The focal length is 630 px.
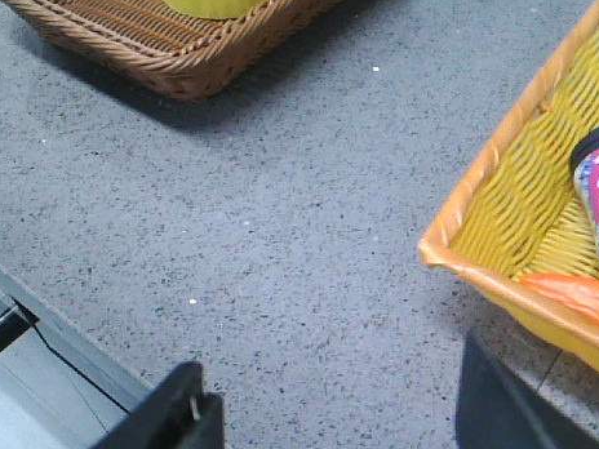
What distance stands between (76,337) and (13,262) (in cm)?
6.7

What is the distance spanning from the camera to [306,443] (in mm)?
302

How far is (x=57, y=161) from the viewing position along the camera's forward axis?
439 mm

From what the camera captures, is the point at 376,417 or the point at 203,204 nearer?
the point at 376,417

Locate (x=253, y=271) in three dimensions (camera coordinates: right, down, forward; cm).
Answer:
(-2.7, 2.7, 36.9)

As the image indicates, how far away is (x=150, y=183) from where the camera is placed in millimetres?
421

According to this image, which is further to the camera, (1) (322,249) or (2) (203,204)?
(2) (203,204)

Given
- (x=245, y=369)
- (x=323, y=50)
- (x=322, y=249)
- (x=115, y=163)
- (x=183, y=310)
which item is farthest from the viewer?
(x=323, y=50)

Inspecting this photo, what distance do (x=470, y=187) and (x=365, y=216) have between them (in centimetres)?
9.2

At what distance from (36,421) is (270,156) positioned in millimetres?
974

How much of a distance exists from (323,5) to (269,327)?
293 millimetres

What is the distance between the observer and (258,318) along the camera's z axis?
13.73 inches

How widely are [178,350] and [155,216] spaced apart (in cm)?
9.9

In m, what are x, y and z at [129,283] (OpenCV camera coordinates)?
(-0.097, 0.034, 0.369)

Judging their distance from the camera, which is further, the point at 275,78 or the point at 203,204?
the point at 275,78

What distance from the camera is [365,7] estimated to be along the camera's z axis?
54.6cm

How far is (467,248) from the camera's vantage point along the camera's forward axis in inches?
12.00

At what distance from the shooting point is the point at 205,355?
33.6 cm

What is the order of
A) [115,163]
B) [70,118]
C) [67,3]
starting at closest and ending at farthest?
[115,163] → [70,118] → [67,3]

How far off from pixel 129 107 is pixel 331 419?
0.281 meters

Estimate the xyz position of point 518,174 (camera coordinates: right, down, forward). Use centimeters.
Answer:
(11.9, -2.7, 34.3)

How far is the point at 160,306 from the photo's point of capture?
0.357 m

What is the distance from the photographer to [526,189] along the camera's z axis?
1.143 ft
